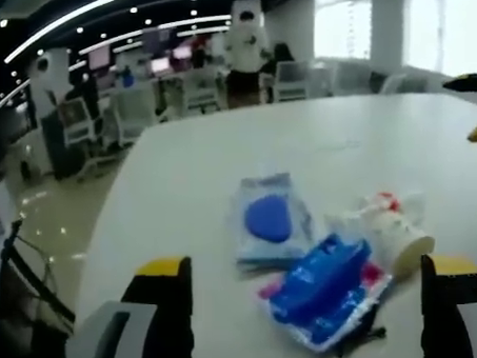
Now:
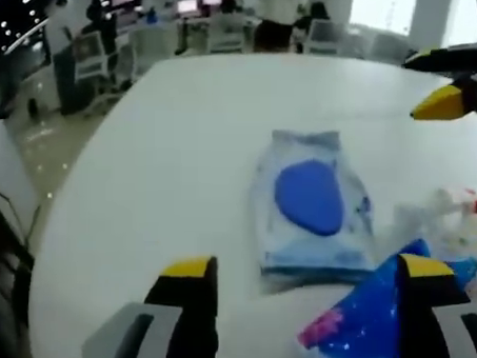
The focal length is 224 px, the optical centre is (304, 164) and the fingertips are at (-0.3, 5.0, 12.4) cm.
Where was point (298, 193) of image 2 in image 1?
[260, 217]
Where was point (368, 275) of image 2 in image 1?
[302, 261]
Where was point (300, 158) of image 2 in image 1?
[262, 194]
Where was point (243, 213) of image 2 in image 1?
[225, 235]
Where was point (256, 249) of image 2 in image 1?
[230, 257]
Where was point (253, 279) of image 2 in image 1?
[229, 276]
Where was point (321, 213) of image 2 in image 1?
[276, 228]
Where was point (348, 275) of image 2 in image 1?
[291, 263]
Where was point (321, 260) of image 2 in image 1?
[274, 255]
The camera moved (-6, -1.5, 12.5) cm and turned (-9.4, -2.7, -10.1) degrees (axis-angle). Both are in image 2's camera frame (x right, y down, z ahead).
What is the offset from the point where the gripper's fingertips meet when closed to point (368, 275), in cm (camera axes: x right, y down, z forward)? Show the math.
Match in image 1: (302, 261)
Lens distortion: too large to triangulate
Estimated depth ≈ 17.6 cm
Right of the camera ≈ 5.6 cm
Down from the camera ≈ 9.8 cm
From the fingertips = (right, down, depth) - fingertips = (5.6, 9.8, 17.6) - (-0.3, 5.0, 12.4) = (5.9, 4.8, 5.2) cm
Would the fingertips close on that exact spot? no
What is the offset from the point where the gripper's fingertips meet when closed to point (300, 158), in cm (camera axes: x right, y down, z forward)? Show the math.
Match in image 1: (262, 194)
Lens distortion: too large to triangulate
Estimated depth ≈ 29.3 cm
Right of the camera = (x - centre x) × depth / focal length = (300 - 304) × 29.3 / 224 = -0.5 cm
Down from the camera = (y - centre y) × depth / focal length = (158 - 164) × 29.3 / 224 = -0.8 cm
From the fingertips = (right, down, depth) - fingertips = (-0.5, -0.8, 29.3) - (-0.3, 5.0, 12.4) = (-0.2, -5.8, 16.9) cm
Would the fingertips close on that exact spot? no
